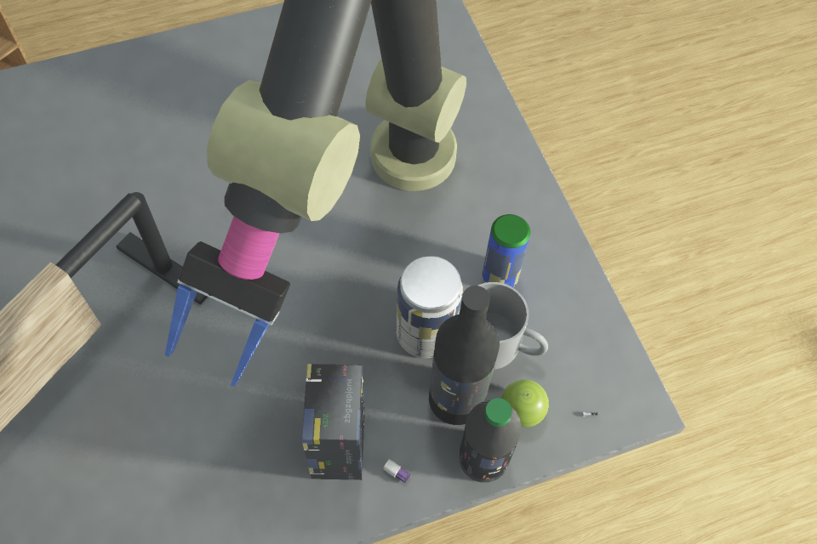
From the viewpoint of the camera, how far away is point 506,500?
2116 millimetres

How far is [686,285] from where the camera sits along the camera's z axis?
2402 mm

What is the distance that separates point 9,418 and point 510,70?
195.5 centimetres

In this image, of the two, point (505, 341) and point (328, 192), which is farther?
point (505, 341)

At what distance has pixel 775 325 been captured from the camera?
7.714 ft

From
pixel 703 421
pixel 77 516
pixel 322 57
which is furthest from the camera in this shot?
pixel 703 421

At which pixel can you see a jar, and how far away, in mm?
[425, 303], 1139 mm

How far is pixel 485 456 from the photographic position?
109.2 centimetres

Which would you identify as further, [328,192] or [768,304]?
[768,304]

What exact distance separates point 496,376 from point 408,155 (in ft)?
1.18

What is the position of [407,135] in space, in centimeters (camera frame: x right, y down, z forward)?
(-0.2, -19.9, 132.6)

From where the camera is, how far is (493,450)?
3.529 feet

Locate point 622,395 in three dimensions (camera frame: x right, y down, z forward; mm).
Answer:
(293, 170, 1250)

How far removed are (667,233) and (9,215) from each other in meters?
1.71

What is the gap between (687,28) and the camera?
2.84 metres

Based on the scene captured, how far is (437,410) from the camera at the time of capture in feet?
3.96

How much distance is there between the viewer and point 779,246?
246.7 cm

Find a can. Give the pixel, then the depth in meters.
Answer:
[505, 250], 1.215 meters

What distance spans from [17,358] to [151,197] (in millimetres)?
370
